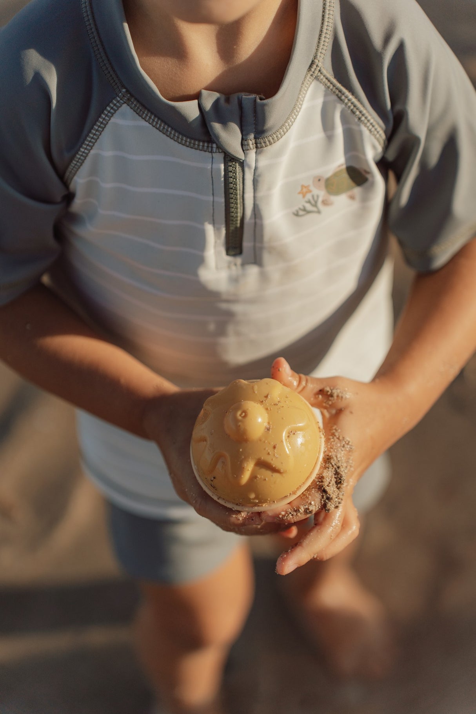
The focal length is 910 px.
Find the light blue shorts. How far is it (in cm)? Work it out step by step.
Position in the image: (200, 538)
Edge pixels: (117, 557), (384, 488)
Apparent span = sqrt((384 - 117)**2 + (557 - 488)**2) = 276 px
True span ~ 21.3 cm
Depth = focal length * true span / apparent span = 910 * 21.3 / 276 = 70.2 cm
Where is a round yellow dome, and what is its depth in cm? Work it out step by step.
Position in the image: (256, 445)
Edge pixels: (203, 486), (309, 405)
Apparent span = sqrt((309 - 203)**2 + (486 - 405)**2) = 133 px
True span ~ 7.0 cm
Depth = focal length * true span / apparent span = 910 * 7.0 / 133 = 47.9 cm
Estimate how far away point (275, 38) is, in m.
0.488
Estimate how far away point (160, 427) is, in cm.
54.3
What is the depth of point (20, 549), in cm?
97.7
